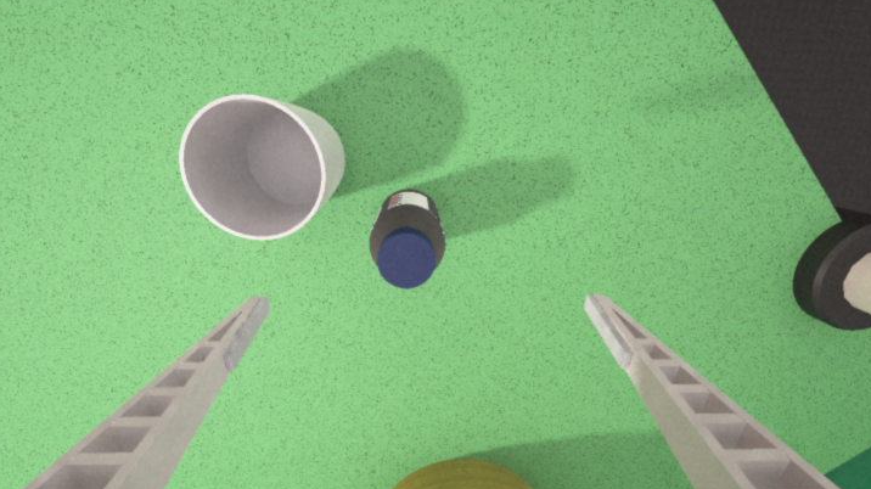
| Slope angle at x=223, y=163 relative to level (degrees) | 88 |
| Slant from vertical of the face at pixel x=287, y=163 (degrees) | 90 |
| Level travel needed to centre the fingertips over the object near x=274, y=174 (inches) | 4 |
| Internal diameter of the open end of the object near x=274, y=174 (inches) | 3 |
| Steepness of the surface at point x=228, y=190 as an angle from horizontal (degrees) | 88 |
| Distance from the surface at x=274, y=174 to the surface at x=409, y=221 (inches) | 5 |
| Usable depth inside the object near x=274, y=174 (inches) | 3 |
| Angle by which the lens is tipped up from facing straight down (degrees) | 17 |
